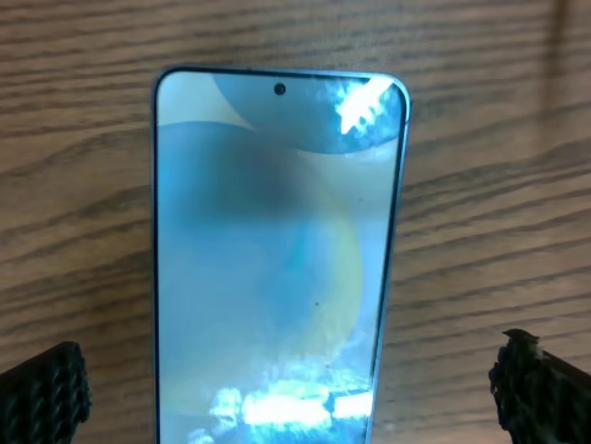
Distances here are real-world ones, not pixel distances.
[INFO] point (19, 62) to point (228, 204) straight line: 8 cm
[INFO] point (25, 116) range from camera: 12 cm
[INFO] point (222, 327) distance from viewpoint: 13 cm
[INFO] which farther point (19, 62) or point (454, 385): point (454, 385)
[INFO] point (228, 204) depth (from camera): 12 cm
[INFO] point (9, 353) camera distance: 14 cm
